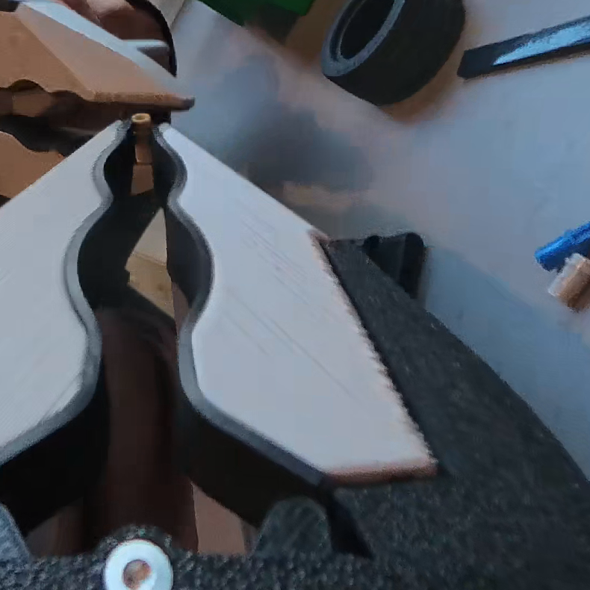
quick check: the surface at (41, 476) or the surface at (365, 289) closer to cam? The surface at (41, 476) is closest.
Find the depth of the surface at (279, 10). About 0.324 metres from the camera.
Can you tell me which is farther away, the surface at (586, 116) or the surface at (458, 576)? The surface at (586, 116) is farther.
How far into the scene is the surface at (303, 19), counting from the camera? About 0.293 metres.
